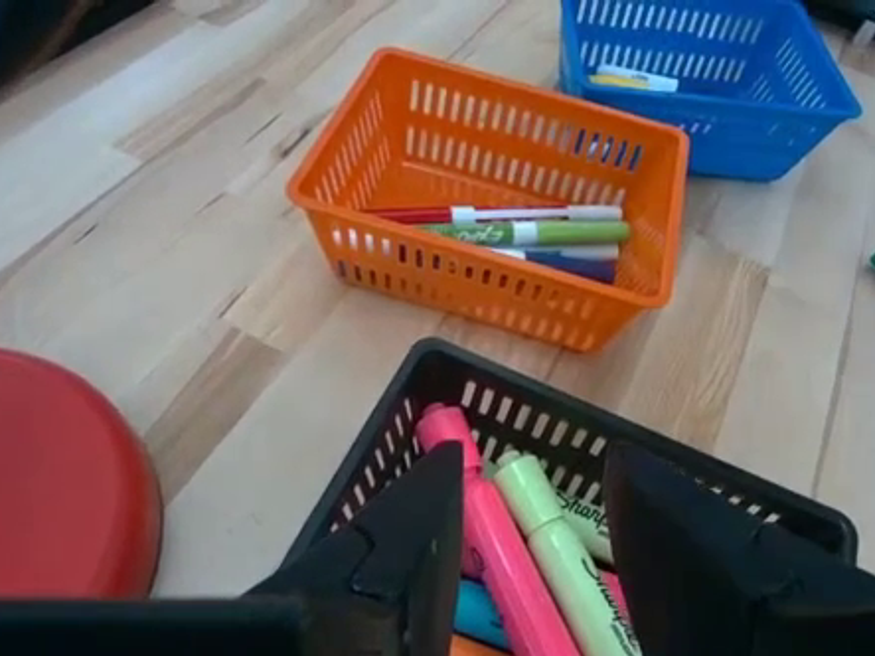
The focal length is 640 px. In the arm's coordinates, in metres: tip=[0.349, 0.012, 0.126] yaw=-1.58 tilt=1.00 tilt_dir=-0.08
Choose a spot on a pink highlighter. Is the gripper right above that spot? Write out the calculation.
Pink highlighter: pixel (516, 574)
Spot straight below the gripper: (475, 641)
Gap right in the image ≈ 0.011 m
Gap up in the image ≈ 0.016 m
Image right, in the arm's axes = (cos(yaw), sin(yaw)) = (cos(-1.58), sin(-1.58)) = (-0.009, -1.000)
Image up, in the arm's axes = (-sin(yaw), cos(yaw)) = (1.000, -0.009)
Move = gap right × image right + gap up × image up = 0.011 × (-0.009, -1.000) + 0.016 × (1.000, -0.009) = (0.016, -0.011) m
Target = tip + move = (0.349, 0.012) + (0.016, -0.011) = (0.365, 0.001) m
Length of the move = √(0.016² + (-0.011)²) = 0.019 m
Lined up (within 0.02 m)? 0.019 < 0.02, so yes
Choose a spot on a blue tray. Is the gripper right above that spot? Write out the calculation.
Blue tray: pixel (714, 80)
Spot straight below the gripper: (475, 641)
Gap right in the image ≈ 0.154 m
Gap up in the image ≈ 0.347 m
Image right, in the arm's axes = (cos(yaw), sin(yaw)) = (cos(-1.58), sin(-1.58)) = (-0.009, -1.000)
Image up, in the arm's axes = (-sin(yaw), cos(yaw)) = (1.000, -0.009)
Move = gap right × image right + gap up × image up = 0.154 × (-0.009, -1.000) + 0.347 × (1.000, -0.009) = (0.346, -0.157) m
Target = tip + move = (0.349, 0.012) + (0.346, -0.157) = (0.695, -0.145) m
Length of the move = √(0.346² + (-0.157)²) = 0.380 m
Lined up (within 0.02 m)? 0.380 ≥ 0.02, so no
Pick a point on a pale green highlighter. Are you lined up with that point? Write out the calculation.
Pale green highlighter: pixel (585, 583)
Spot straight below the gripper: (475, 641)
Gap right in the image ≈ 0.032 m
Gap up in the image ≈ 0.013 m
Image right, in the arm's axes = (cos(yaw), sin(yaw)) = (cos(-1.58), sin(-1.58)) = (-0.009, -1.000)
Image up, in the arm's axes = (-sin(yaw), cos(yaw)) = (1.000, -0.009)
Move = gap right × image right + gap up × image up = 0.032 × (-0.009, -1.000) + 0.013 × (1.000, -0.009) = (0.013, -0.032) m
Target = tip + move = (0.349, 0.012) + (0.013, -0.032) = (0.362, -0.020) m
Length of the move = √(0.013² + (-0.032)²) = 0.035 m
Lined up (within 0.02 m)? 0.035 ≥ 0.02, so no
